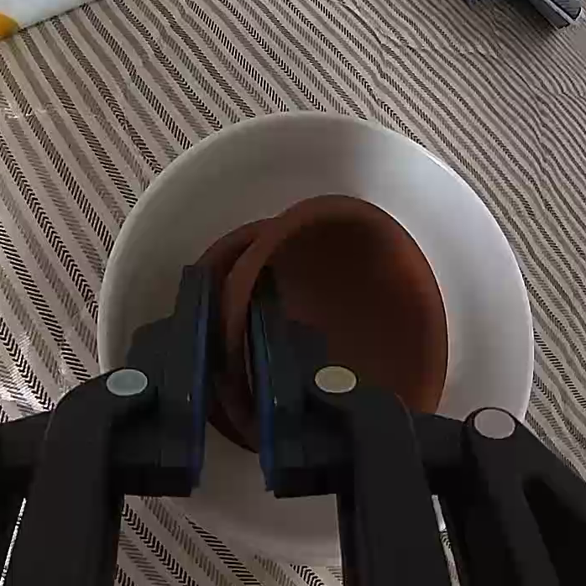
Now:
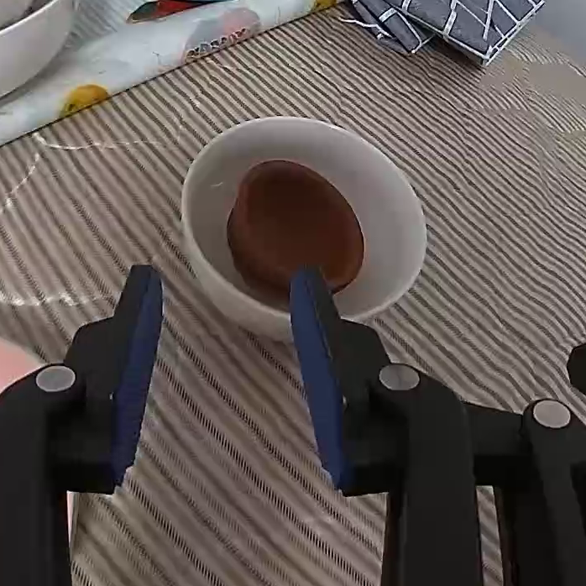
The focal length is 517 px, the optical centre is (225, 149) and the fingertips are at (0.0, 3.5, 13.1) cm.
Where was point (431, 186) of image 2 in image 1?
[501, 211]
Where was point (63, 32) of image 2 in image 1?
out of view
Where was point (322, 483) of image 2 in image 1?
out of view
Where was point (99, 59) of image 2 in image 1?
out of view
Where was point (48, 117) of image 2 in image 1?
out of view
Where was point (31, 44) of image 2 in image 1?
out of view
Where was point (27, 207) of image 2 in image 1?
out of view
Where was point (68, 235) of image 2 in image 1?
out of view
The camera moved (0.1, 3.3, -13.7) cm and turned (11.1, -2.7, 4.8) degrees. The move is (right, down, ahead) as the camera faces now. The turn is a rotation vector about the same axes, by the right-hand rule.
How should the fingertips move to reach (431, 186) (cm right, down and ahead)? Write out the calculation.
In image 1: (501, 211)
Lens distortion: too large to triangulate
Depth by eye ≈ 34.4 cm
Right of the camera ≈ 14.5 cm
Down from the camera ≈ 2.6 cm
Offset = (right, down, depth) - fingertips = (14.5, 2.6, 34.4) - (0.0, 3.5, 13.1) = (14.5, -0.9, 21.3) cm
Would closing now pinch that exact spot? no
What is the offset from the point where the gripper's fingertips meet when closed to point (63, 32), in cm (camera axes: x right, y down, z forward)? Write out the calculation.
In image 1: out of view, so can't triangulate
Depth by eye ≈ 32.1 cm
Right of the camera ≈ -10.6 cm
Down from the camera ≈ -7.7 cm
Offset = (right, down, depth) - fingertips = (-10.6, -7.7, 32.1) - (0.0, 3.5, 13.1) = (-10.6, -11.2, 19.0) cm
Would closing now pinch that exact spot? no
